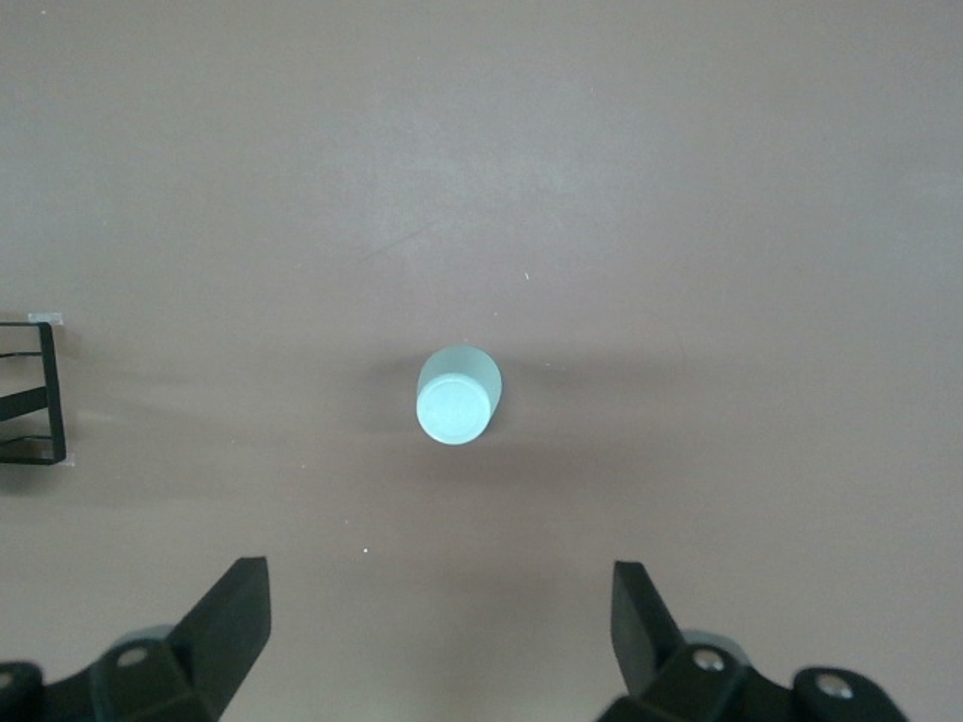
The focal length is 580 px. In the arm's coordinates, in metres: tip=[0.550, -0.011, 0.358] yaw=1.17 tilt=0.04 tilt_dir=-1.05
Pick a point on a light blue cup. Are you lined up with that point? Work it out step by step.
Light blue cup: pixel (459, 382)
Going straight down, the gripper lands at: (476, 388)
Gap right in the image ≈ -0.012 m
Gap up in the image ≈ 0.005 m
Image right, in the arm's axes = (cos(yaw), sin(yaw)) = (cos(1.17), sin(1.17)) = (0.390, 0.921)
Image up, in the arm's axes = (-sin(yaw), cos(yaw)) = (-0.921, 0.390)
Move = gap right × image right + gap up × image up = -0.012 × (0.390, 0.921) + 0.005 × (-0.921, 0.390) = (-0.009, -0.009) m
Target = tip + move = (0.550, -0.011) + (-0.009, -0.009) = (0.541, -0.020) m
Distance to move = √((-0.009)² + (-0.009)²) = 0.013 m
Lined up (within 0.02 m)? 0.013 < 0.02, so yes
